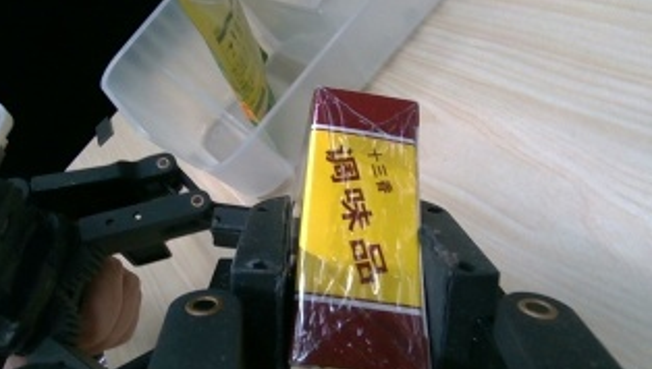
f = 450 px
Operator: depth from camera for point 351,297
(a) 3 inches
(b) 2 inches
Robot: (a) 3 inches
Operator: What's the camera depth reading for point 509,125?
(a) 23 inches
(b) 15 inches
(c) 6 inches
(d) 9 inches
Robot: (d) 9 inches
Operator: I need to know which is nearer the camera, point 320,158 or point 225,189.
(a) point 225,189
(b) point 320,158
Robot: (b) point 320,158
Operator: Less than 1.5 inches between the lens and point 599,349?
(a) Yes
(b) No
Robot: (b) No
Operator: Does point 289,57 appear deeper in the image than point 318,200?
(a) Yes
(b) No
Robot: (a) Yes
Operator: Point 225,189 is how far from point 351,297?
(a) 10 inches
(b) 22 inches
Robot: (a) 10 inches
